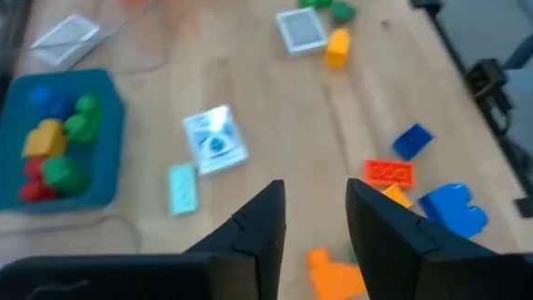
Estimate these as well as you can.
### To reach the orange dotted foam die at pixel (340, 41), which vertical direction in the picture must the blue brick at pixel (416, 138) travel?
Up.

### Looking at the image, are the gripper's fingertips to the left or to the right of the orange dotted foam die?
Left.

### As the frame is displayed, does the orange dotted foam die sit down or up from the orange toy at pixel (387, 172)?
Up.

